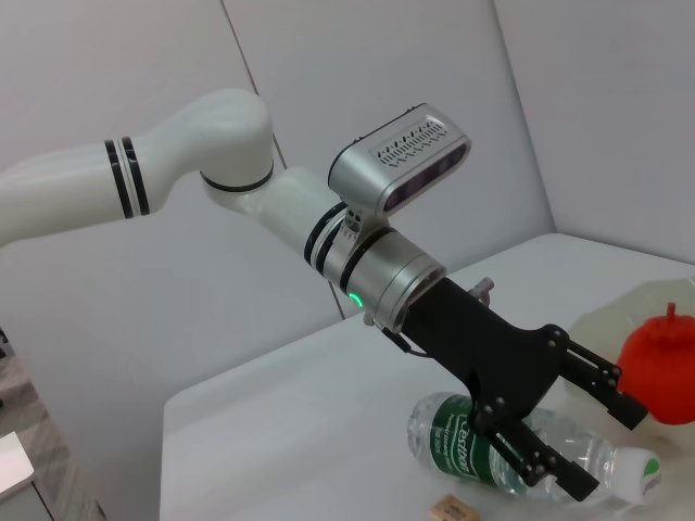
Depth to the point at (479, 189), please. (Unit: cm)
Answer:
Close to 95.1 centimetres.
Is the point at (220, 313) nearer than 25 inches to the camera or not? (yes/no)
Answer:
no
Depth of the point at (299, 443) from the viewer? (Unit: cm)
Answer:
It's 63.7 centimetres away.
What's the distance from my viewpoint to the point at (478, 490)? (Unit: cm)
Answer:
Around 48.3 centimetres.
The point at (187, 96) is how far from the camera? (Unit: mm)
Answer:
Around 817 millimetres.
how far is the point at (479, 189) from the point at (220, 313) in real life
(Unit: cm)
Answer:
It's about 40.6 centimetres.
